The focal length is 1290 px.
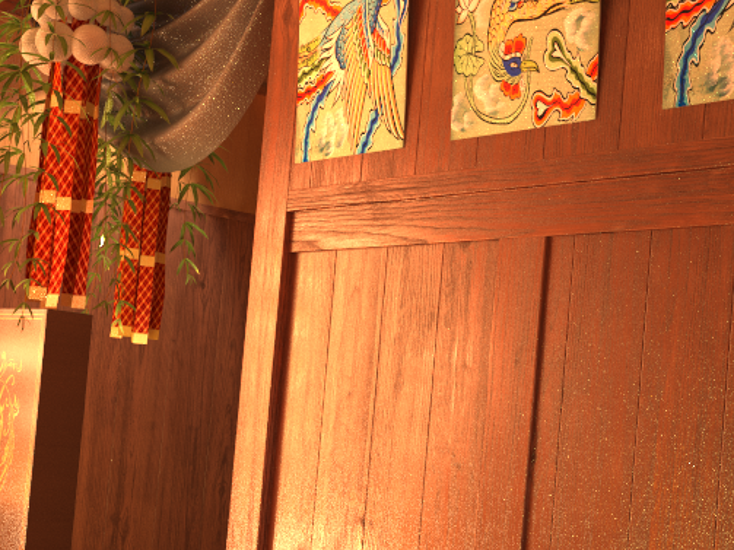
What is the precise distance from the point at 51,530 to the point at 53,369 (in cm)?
45

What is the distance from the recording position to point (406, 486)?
2724 millimetres

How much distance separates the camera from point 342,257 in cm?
299

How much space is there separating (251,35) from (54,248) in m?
0.86

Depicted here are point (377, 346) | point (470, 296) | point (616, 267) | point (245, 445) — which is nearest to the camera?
point (616, 267)

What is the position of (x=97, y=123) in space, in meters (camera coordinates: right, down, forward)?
(-0.79, -0.44, 3.82)

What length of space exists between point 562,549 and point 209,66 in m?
1.82

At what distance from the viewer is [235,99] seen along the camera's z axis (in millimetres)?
3521

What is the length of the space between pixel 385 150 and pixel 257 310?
0.55 m

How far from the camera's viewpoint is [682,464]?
2223 mm

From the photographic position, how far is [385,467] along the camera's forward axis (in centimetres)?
278

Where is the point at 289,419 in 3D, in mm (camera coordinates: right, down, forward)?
(-184, 344, 3049)

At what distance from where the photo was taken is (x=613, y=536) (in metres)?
2.31

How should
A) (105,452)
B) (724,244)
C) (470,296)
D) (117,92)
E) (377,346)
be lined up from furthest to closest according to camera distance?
(105,452)
(117,92)
(377,346)
(470,296)
(724,244)

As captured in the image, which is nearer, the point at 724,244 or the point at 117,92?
the point at 724,244

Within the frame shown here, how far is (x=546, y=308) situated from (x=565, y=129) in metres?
0.34

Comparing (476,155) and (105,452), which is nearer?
(476,155)

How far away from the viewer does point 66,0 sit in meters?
3.72

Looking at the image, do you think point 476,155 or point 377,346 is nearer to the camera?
point 476,155

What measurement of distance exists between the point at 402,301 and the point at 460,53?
21.2 inches

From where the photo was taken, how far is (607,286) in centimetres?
240

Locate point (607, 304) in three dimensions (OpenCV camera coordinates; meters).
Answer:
(0.44, 0.05, 2.39)

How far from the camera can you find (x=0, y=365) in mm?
3681
